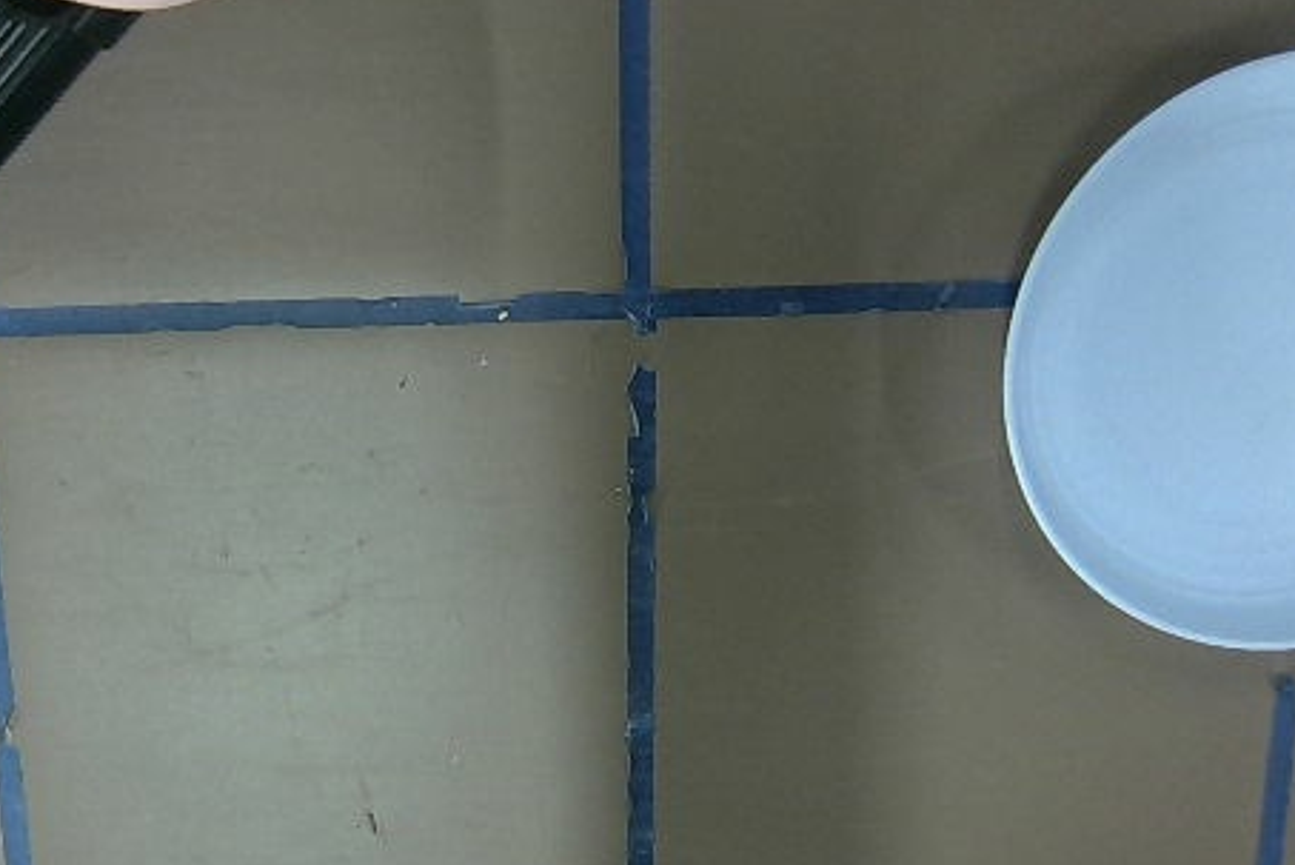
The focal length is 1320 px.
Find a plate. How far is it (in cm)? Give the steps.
Location: (1190, 363)
Opposite edges: (1190, 89), (1190, 638)
Size in pixels = 638 - 89 = 549 px
True size ≈ 18.8 cm
Depth = focal length · true size / size in pixels = 1320 · 18.8 / 549 = 45.2 cm
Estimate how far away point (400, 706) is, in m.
0.500
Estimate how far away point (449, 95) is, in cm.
45.0
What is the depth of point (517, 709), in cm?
49.9
